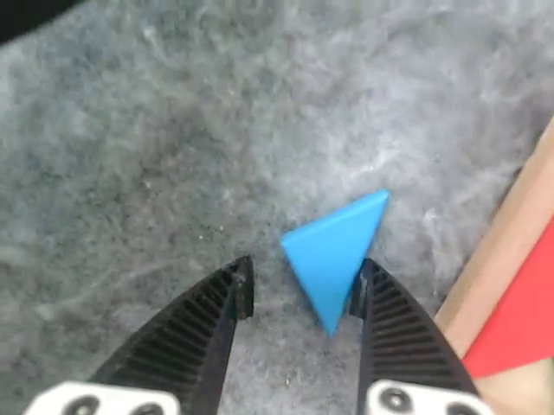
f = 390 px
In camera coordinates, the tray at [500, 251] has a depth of 12.1 centimeters.
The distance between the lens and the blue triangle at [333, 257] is 12.3 centimeters.
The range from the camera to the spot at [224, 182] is 12.5 centimeters.
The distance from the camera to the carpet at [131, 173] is 12.5 centimeters.
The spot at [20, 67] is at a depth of 12.2 centimeters.
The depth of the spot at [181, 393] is 7.8 centimeters.
